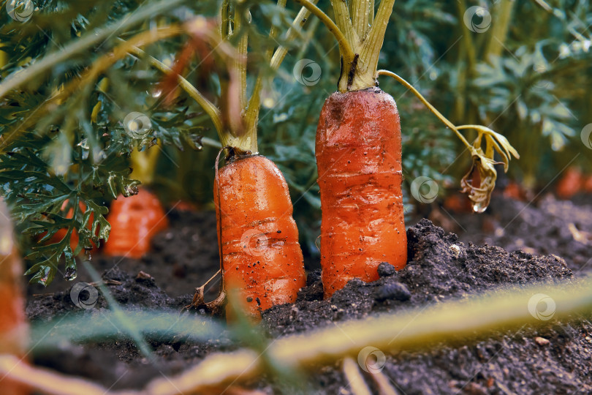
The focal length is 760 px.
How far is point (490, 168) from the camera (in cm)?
32.3
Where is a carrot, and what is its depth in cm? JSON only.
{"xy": [245, 177], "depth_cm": 32.2}
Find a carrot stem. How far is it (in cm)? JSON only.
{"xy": [187, 89], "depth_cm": 31.6}
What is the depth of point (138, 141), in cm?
32.4
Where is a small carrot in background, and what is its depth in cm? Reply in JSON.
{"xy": [137, 213], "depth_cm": 53.5}
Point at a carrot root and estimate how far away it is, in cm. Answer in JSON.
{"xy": [359, 187], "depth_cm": 31.4}
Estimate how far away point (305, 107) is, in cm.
52.5
